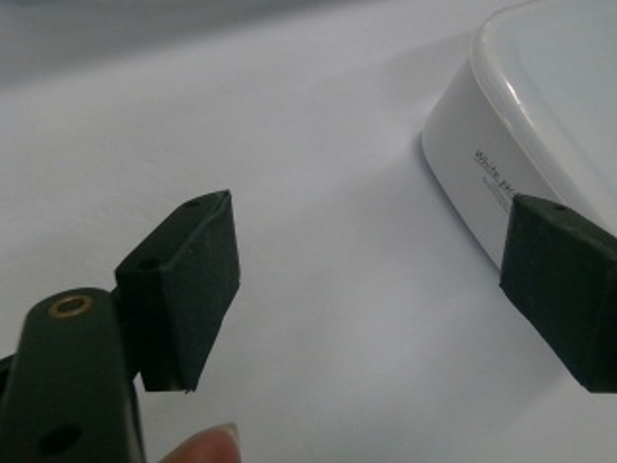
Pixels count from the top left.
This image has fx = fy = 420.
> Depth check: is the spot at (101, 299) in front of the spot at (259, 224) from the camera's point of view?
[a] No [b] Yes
[b] Yes
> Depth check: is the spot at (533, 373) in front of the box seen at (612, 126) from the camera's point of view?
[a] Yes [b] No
[b] No
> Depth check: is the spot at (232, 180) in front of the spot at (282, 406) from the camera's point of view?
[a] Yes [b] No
[b] No
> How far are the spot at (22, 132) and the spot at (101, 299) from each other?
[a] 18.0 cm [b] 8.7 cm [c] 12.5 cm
[c] 12.5 cm
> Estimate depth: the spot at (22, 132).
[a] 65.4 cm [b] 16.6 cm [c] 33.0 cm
[b] 16.6 cm
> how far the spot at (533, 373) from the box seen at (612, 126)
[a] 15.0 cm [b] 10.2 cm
[b] 10.2 cm
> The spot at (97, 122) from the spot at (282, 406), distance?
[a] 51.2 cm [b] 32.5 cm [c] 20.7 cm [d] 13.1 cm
[d] 13.1 cm
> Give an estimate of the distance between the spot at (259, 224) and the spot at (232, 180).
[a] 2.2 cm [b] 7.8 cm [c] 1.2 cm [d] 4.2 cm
[a] 2.2 cm
